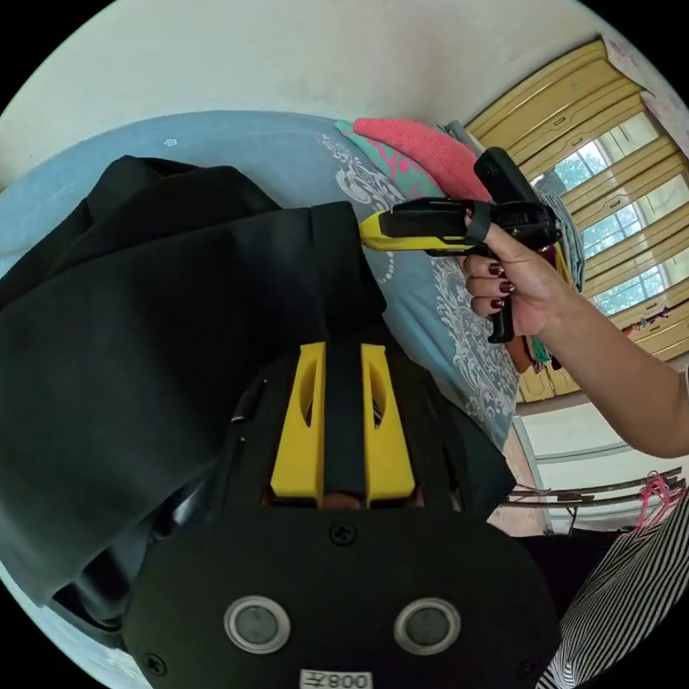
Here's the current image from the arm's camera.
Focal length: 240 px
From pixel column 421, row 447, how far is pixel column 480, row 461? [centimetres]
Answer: roughly 36.1cm
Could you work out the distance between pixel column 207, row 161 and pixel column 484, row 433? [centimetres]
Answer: roughly 62.9cm
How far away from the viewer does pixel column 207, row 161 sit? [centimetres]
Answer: roughly 27.0cm
